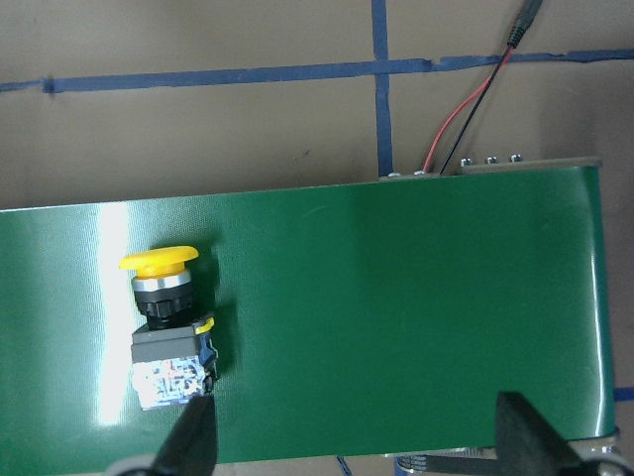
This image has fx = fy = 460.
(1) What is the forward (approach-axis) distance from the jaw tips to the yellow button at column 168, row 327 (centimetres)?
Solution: 8.0 centimetres
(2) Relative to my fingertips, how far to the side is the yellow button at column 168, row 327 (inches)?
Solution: left: 3.6 inches
